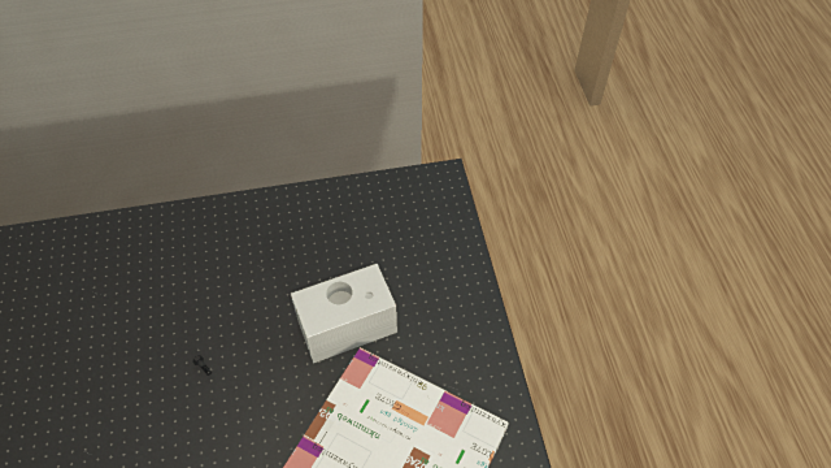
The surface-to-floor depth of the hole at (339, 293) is 0.8 in.
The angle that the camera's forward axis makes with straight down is 34°.
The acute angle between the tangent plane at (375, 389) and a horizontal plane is 0°.
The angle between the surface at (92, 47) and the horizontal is 90°.
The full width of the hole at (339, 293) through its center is 1.1 in.
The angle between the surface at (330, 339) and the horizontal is 90°.
